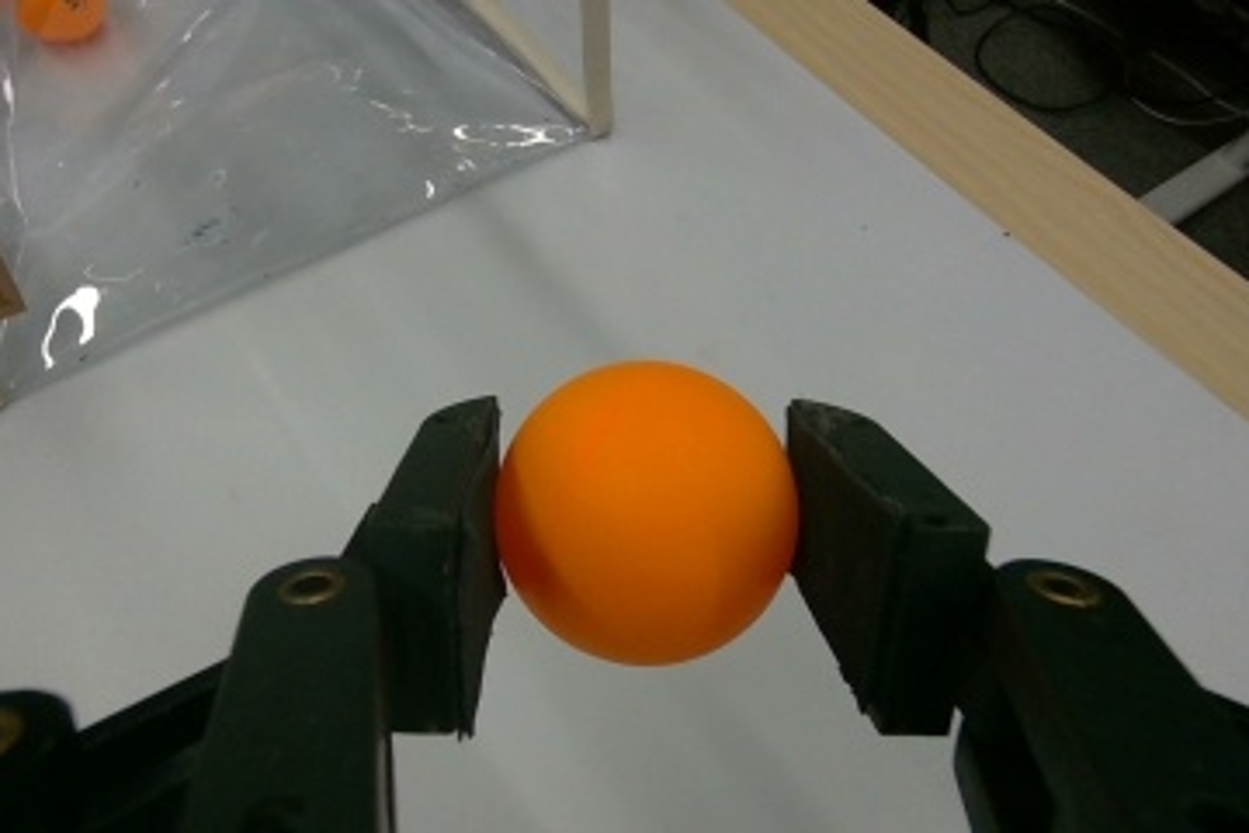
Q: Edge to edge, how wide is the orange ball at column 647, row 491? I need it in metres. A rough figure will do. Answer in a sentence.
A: Edge to edge, the orange ball at column 647, row 491 spans 0.03 m.
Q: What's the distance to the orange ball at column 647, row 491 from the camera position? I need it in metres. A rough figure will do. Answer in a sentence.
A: The z-distance from the camera to the orange ball at column 647, row 491 is 0.08 m.
